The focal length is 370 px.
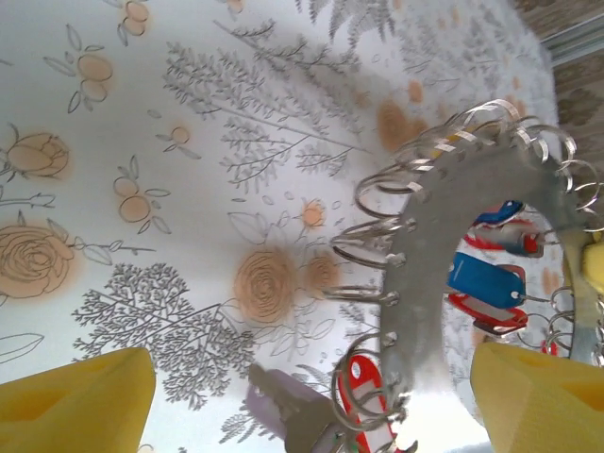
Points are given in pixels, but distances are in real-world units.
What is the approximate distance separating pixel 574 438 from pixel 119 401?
0.086 metres

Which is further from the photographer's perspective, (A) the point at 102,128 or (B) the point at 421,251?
(A) the point at 102,128

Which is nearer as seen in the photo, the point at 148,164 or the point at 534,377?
the point at 534,377

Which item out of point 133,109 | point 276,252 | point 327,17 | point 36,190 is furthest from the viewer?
point 327,17

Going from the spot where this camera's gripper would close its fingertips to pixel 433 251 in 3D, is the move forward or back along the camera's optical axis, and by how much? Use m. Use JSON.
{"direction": "forward", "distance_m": 0.024}

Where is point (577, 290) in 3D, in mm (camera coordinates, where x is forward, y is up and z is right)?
(170, -30, 127)

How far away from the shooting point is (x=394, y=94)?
0.990 ft

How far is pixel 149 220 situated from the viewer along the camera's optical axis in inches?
6.41

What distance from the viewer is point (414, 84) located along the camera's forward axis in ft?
1.071

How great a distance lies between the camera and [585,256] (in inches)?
6.53

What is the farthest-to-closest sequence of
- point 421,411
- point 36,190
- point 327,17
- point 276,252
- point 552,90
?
point 552,90 > point 327,17 > point 276,252 > point 36,190 > point 421,411

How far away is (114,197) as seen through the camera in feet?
0.506

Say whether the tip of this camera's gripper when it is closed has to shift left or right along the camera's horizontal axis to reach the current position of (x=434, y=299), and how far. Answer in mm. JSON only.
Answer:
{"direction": "right", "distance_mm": 39}

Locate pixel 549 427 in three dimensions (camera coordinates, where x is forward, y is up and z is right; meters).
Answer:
(0.065, -0.036, 0.044)

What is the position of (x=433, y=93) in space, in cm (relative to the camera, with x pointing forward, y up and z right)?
(34.7, 12.6, 12.2)

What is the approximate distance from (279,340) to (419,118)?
0.232 metres

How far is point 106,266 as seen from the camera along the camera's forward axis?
0.490 feet

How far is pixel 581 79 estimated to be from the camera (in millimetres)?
656

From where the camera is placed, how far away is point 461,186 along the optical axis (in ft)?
0.410

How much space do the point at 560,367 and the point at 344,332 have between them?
0.169 metres

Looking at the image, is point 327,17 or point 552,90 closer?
point 327,17

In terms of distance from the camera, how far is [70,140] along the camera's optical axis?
14.6 centimetres

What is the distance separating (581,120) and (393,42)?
0.539 m

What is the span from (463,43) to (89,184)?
1.358 ft

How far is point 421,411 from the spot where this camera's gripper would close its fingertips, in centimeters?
4.4

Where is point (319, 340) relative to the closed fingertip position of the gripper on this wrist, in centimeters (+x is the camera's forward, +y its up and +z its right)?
(12.7, -3.3, 0.7)

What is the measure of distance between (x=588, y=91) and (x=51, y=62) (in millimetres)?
805
